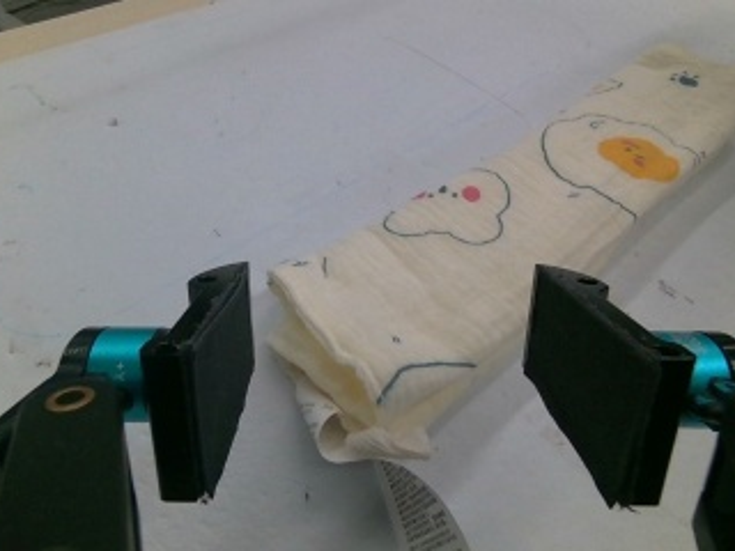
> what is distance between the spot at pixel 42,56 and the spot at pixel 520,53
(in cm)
31.1 cm.
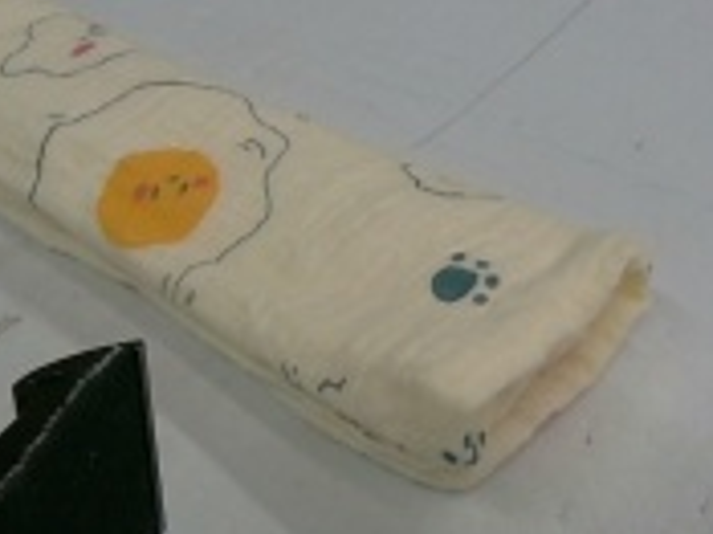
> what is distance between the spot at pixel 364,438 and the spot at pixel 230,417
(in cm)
3.9 cm.
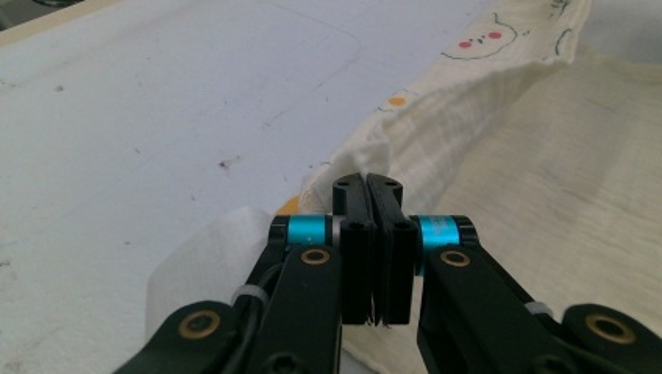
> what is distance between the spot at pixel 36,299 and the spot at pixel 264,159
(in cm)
12.8 cm.
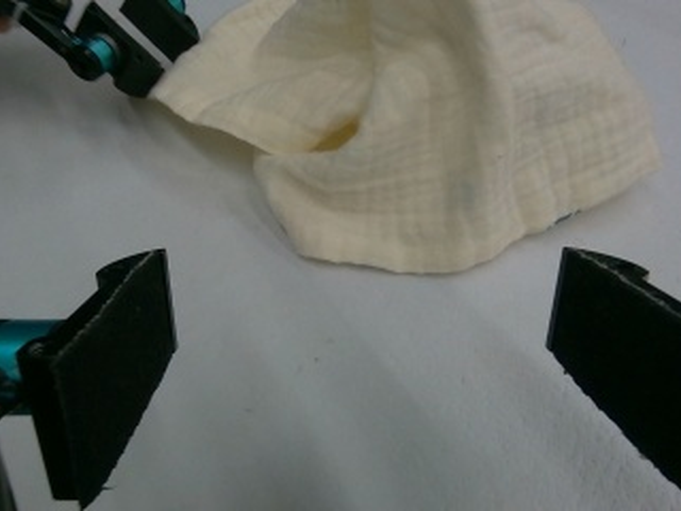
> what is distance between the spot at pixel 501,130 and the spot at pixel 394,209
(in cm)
4.7 cm.
